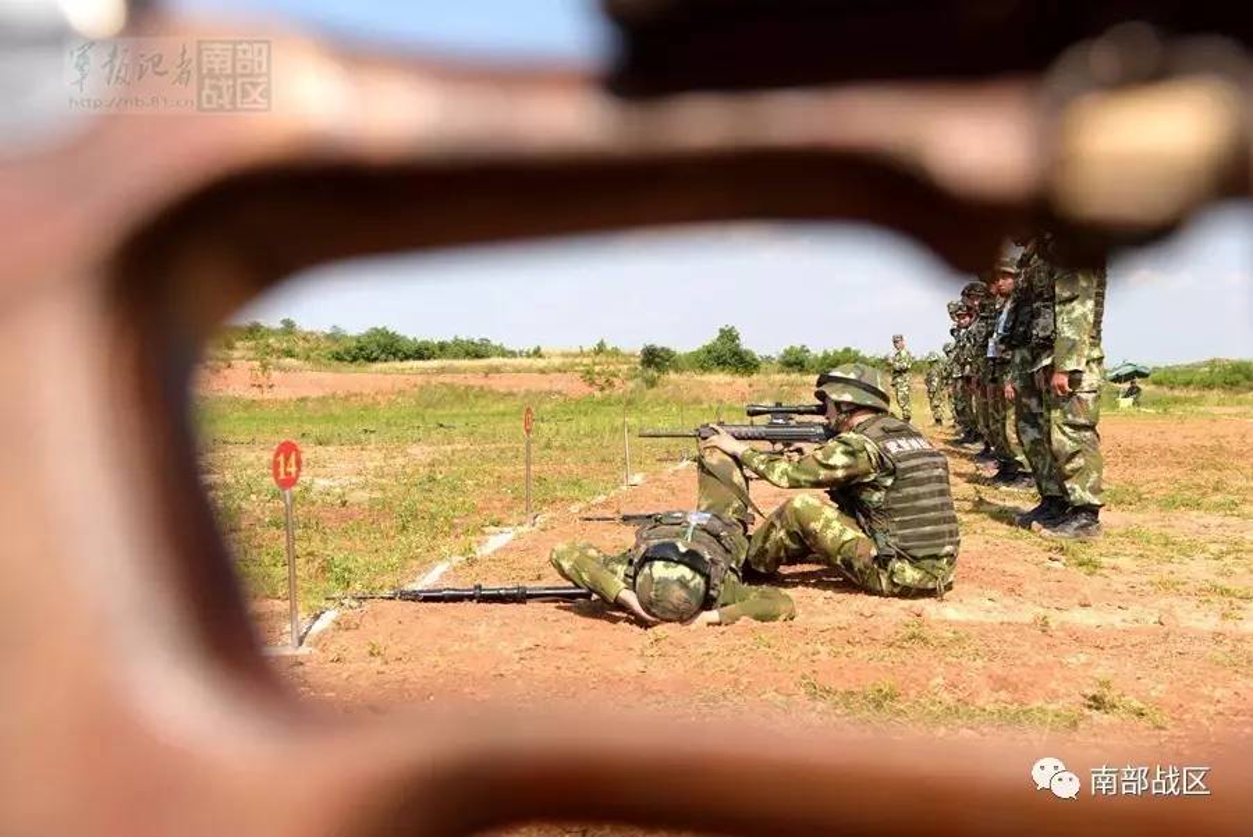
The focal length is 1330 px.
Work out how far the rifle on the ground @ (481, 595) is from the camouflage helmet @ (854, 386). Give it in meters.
1.57

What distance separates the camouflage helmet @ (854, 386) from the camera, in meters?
4.92

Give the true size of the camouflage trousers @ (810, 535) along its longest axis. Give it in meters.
0.98

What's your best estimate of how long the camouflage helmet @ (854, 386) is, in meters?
0.26

